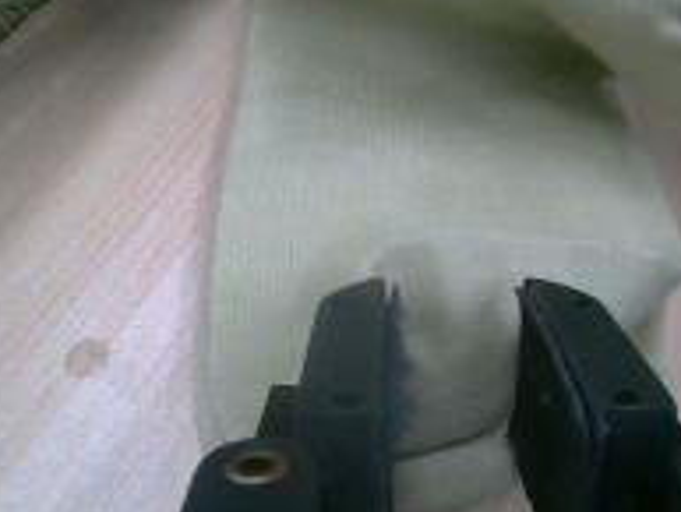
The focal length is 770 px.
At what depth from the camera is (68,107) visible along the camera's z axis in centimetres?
14.1

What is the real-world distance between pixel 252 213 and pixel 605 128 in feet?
0.24

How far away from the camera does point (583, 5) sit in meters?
0.12

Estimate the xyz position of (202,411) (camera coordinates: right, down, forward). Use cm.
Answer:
(-1.9, 2.2, 10.7)

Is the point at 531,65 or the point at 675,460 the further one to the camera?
the point at 531,65

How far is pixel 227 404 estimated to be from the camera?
10.4 cm

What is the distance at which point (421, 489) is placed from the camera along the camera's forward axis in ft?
0.31

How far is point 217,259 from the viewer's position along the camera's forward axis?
0.11 meters

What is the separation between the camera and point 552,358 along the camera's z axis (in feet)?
0.26

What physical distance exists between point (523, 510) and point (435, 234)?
0.131 ft

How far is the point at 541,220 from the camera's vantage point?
0.401 ft

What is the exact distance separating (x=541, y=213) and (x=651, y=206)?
0.02 metres

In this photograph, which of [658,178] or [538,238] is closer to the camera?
[538,238]

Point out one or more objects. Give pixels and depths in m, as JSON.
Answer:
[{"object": "pale green sock", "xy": [481, 100], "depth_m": 0.145}]

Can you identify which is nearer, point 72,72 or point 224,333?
point 224,333

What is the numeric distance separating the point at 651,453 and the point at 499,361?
0.03 meters

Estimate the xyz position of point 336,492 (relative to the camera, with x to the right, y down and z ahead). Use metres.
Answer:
(0.000, 0.021, 0.068)

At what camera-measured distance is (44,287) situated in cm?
12.1
